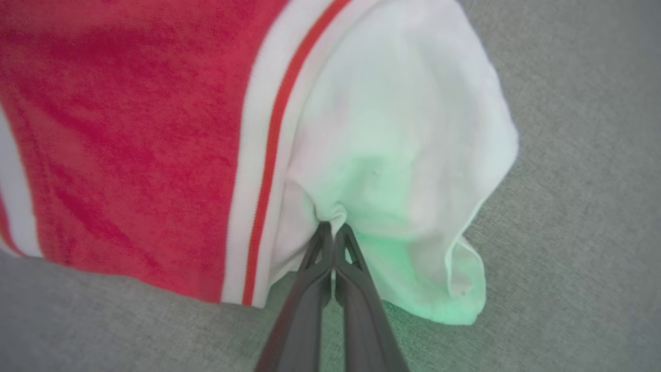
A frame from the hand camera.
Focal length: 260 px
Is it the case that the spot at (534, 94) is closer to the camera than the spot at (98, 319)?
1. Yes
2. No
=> 2
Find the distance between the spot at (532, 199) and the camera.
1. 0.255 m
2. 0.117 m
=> 2
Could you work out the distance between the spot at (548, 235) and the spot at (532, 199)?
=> 0.019 m
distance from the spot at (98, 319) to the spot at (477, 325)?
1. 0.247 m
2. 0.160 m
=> 2
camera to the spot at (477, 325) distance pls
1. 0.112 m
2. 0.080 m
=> 1
